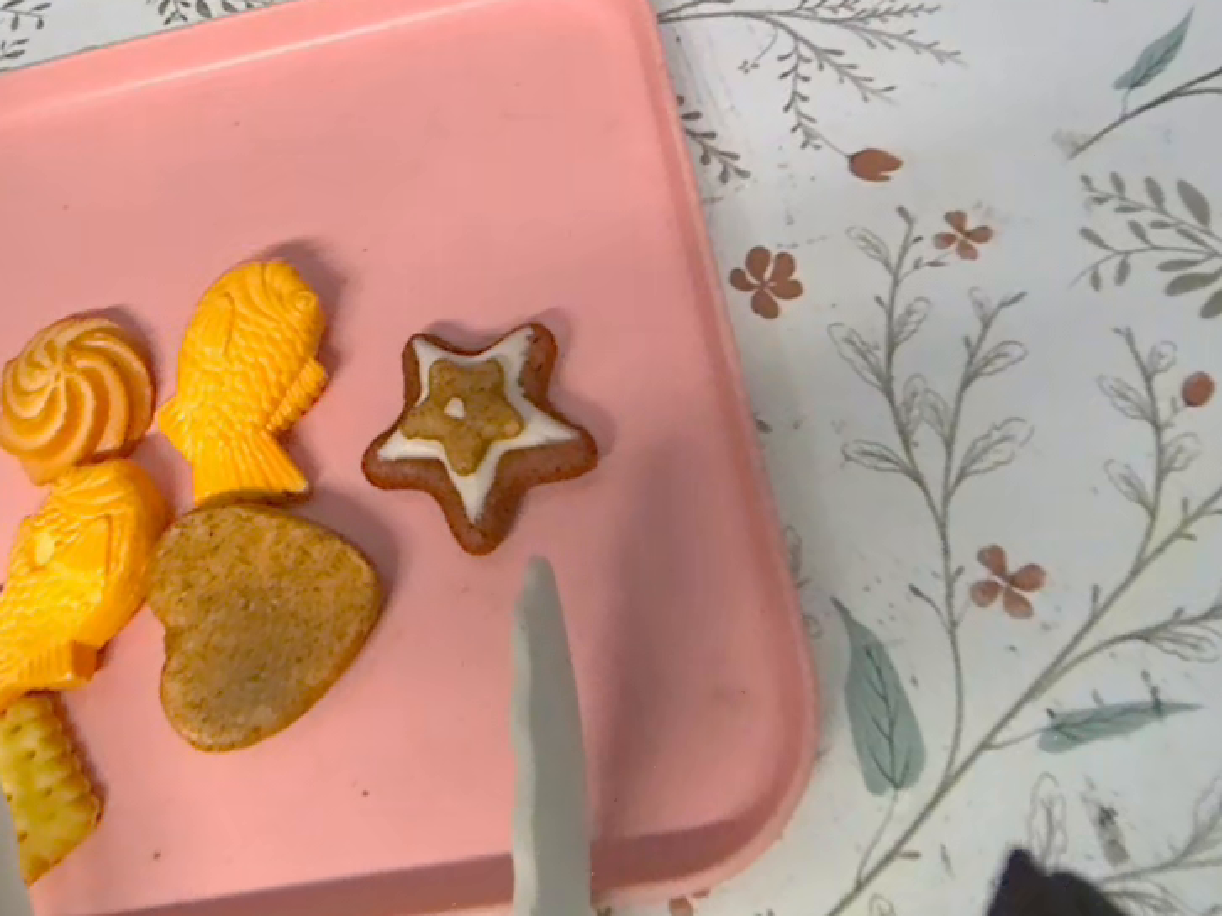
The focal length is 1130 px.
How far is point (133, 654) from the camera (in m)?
0.257
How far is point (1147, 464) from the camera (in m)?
0.234
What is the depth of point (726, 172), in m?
0.283
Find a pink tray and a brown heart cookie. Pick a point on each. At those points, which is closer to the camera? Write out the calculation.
Pink tray: pixel (427, 131), depth ≈ 30.2 cm
Brown heart cookie: pixel (269, 594), depth ≈ 24.1 cm
Comparison: 24.1 < 30.2
Answer: brown heart cookie
